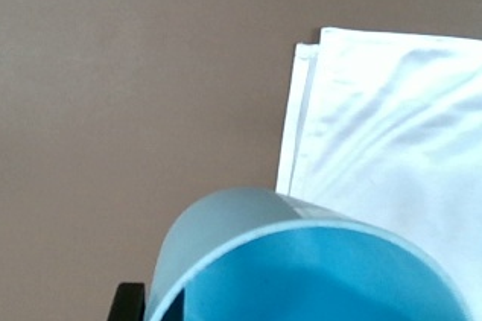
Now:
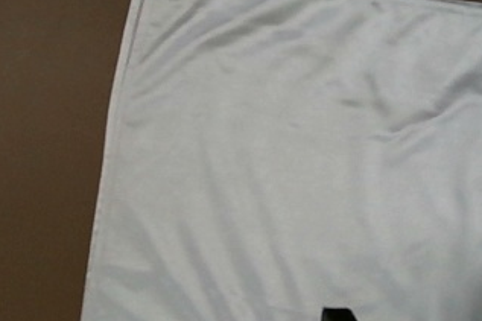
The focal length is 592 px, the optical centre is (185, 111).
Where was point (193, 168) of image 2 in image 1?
hidden
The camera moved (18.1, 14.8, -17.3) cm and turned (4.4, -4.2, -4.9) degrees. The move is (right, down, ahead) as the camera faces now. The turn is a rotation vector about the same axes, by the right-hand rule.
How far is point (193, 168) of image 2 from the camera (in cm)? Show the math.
Match in image 1: hidden, so can't triangulate
Estimated depth ≈ 63.2 cm
